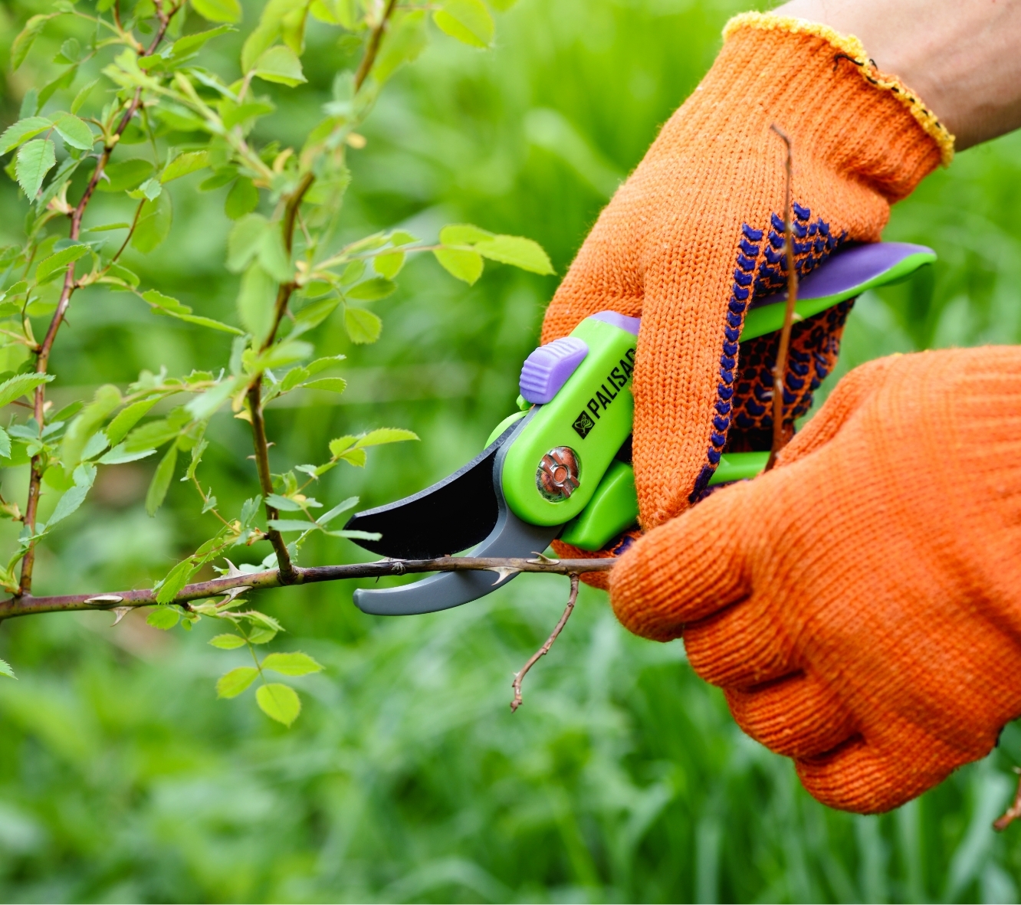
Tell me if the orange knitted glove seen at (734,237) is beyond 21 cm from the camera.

yes

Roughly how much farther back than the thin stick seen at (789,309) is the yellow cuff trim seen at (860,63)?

7.4 cm

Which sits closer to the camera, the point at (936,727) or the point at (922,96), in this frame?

the point at (936,727)

